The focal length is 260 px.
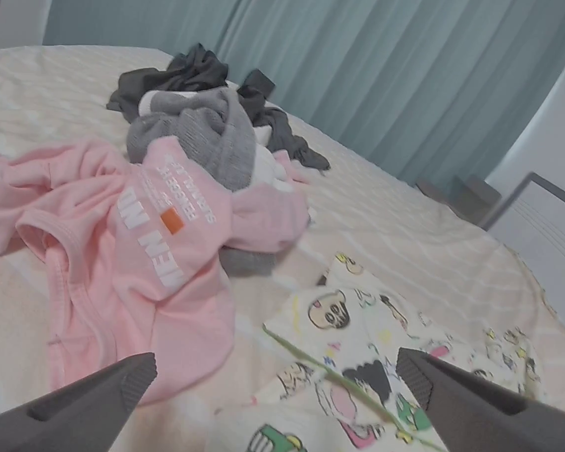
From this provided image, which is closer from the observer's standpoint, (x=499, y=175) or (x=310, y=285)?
(x=310, y=285)

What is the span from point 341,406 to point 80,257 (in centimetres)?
22.2

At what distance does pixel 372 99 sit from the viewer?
123.8 cm

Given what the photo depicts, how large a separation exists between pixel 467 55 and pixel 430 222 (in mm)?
1036

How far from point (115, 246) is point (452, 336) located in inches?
17.03

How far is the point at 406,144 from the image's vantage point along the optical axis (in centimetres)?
133.3

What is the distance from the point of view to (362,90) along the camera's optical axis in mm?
1224

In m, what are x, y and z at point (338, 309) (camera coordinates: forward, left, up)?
(0.246, -0.056, -0.083)

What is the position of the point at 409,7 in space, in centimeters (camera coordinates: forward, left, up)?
(96.2, -63.9, 108.8)

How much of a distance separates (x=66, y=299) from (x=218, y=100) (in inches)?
9.25

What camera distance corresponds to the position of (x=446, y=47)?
102.1 cm

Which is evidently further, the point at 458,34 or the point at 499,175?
the point at 499,175

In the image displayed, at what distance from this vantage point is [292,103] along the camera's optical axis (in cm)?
132.0

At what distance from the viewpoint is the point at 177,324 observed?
0.522 ft

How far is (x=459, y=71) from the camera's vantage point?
1.07 meters

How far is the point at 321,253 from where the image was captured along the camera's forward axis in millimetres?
334

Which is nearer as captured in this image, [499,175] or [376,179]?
[376,179]

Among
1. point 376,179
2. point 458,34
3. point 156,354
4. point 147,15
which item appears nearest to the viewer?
point 156,354

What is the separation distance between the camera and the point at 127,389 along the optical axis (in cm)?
6.9

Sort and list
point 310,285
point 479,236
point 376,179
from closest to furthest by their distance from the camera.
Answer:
point 310,285, point 479,236, point 376,179

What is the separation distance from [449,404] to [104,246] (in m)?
0.21

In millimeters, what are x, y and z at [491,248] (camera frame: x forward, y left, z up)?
(640, -626, -66)

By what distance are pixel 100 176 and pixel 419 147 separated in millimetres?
1565
